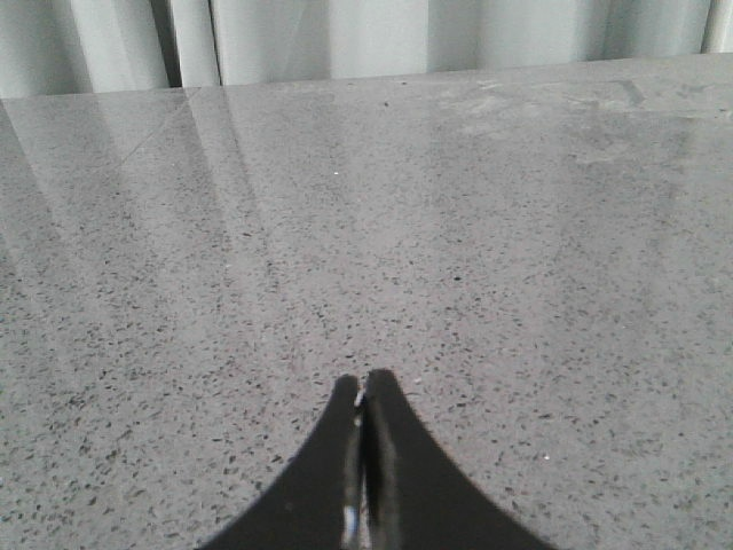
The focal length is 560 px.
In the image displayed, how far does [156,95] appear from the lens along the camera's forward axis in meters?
0.618

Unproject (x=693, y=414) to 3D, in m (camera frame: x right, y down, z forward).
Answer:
(0.113, 0.052, 0.194)

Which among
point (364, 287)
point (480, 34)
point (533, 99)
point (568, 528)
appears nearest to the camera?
point (568, 528)

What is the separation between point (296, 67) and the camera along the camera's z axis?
0.640m

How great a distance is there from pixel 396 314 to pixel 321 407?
6.2cm

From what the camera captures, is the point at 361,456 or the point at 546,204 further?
the point at 546,204

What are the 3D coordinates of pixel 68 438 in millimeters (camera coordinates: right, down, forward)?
(-105, 63, 204)

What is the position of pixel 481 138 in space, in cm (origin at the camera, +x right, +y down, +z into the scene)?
(9.4, -9.7, 44.6)

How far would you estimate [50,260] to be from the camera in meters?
0.318

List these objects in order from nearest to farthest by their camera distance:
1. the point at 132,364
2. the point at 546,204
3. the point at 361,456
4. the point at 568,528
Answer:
the point at 361,456 < the point at 568,528 < the point at 132,364 < the point at 546,204

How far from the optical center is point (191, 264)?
12.00 inches

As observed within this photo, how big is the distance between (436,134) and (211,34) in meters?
0.308

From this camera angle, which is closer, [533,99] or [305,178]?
[305,178]

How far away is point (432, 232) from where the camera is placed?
31.7 centimetres

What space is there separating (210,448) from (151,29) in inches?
21.96

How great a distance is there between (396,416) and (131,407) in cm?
15.6

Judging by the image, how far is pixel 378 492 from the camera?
0.084 meters

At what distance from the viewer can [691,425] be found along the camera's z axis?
190mm

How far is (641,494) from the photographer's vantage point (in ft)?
0.554

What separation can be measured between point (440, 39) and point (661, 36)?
242mm

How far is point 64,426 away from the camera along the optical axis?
0.685ft

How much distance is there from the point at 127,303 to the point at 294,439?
0.128m

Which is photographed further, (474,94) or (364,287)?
(474,94)
